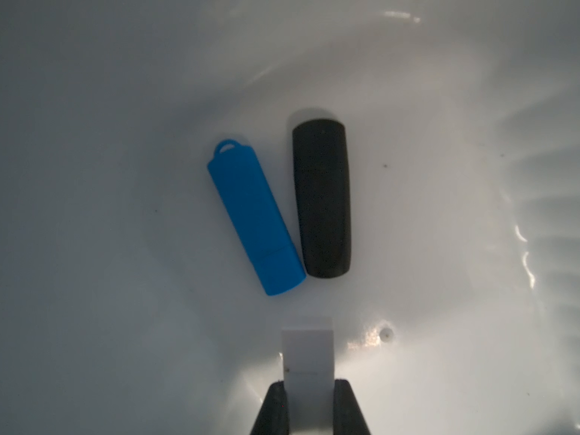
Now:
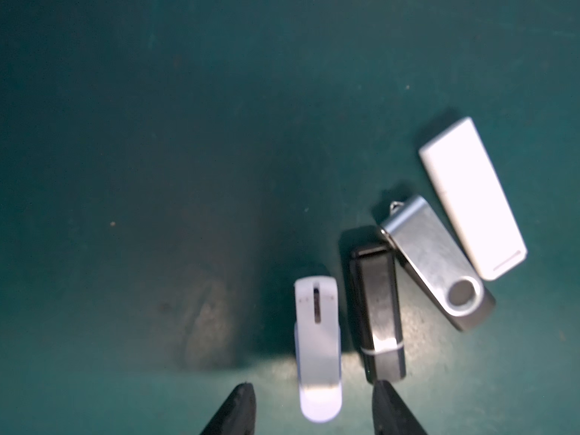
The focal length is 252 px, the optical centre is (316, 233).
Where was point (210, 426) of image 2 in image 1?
on the gripper
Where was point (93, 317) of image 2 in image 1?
out of view
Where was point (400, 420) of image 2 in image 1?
on the gripper
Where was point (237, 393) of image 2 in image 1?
on the gripper
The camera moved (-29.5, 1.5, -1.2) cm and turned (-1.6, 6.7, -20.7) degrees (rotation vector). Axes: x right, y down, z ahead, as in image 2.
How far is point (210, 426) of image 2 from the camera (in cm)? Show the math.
Match in image 1: it moves with the camera, so can't triangulate
Depth by eye ≈ 6.9 cm
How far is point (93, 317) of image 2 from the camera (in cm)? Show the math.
Match in image 1: out of view, so can't triangulate
Depth by eye ≈ 9.7 cm
